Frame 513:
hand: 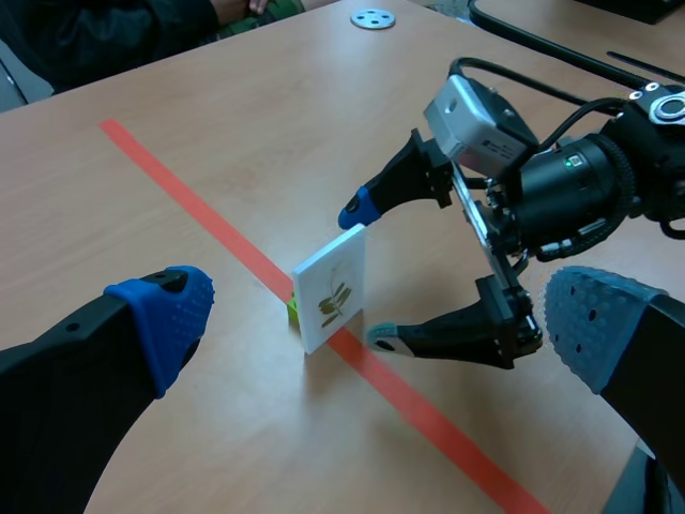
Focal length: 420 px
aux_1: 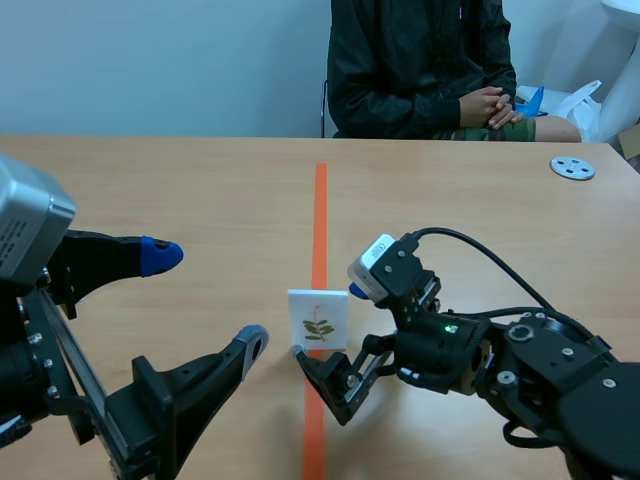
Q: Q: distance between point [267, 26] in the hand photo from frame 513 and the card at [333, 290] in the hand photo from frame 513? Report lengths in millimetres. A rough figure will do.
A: I get 544 mm.
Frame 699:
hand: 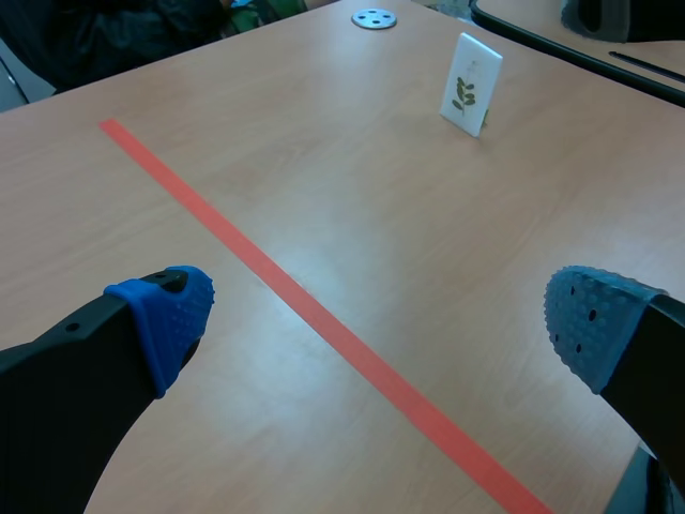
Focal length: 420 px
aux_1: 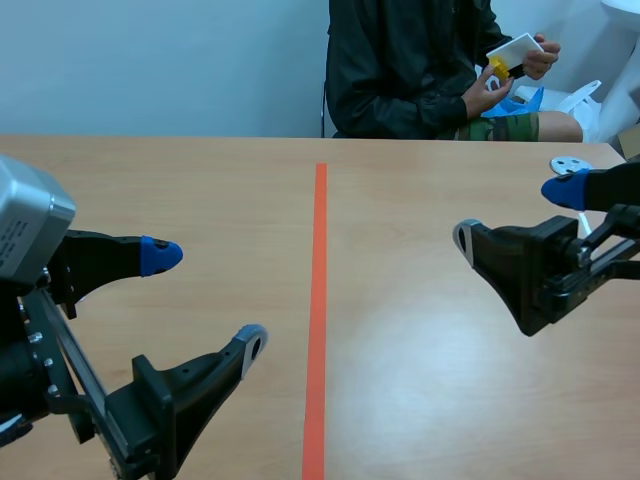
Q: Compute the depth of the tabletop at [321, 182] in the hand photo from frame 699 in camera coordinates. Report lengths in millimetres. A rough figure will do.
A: That's 430 mm.
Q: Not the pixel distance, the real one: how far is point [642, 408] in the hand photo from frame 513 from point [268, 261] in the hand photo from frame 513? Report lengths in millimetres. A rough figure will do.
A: Looks like 311 mm.
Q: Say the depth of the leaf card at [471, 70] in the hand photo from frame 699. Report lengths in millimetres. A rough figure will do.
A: Close to 458 mm.
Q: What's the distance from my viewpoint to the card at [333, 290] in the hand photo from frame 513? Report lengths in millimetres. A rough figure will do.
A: Depth: 284 mm.
